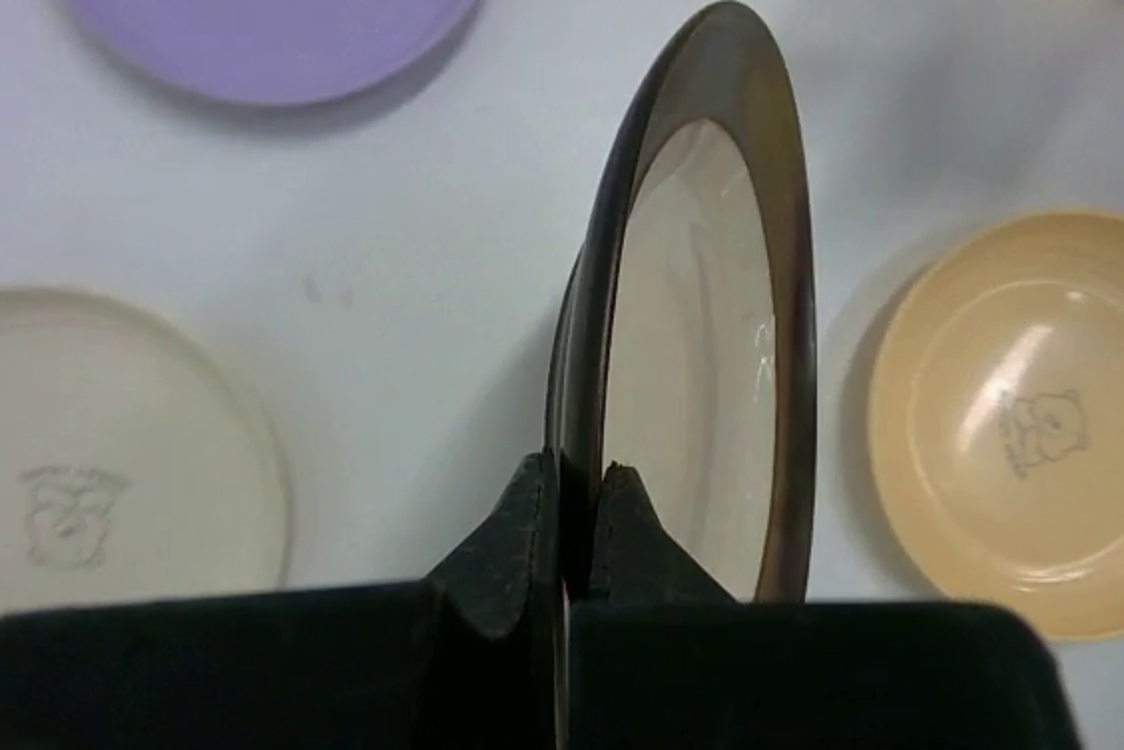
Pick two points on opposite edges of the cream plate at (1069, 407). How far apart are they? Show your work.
True span: about 19.7 cm
Edge pixels: (1070, 214), (1070, 637)
Apparent span = 637 - 214 = 423 px
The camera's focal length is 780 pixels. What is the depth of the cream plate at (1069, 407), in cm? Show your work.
Depth = focal length * true span / apparent span = 780 * 19.7 / 423 = 36.3 cm
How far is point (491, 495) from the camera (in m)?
0.35
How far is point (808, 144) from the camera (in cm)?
37.0
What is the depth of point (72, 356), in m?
0.33
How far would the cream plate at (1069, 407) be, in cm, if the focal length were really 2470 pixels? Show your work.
Depth = focal length * true span / apparent span = 2470 * 19.7 / 423 = 115.0 cm
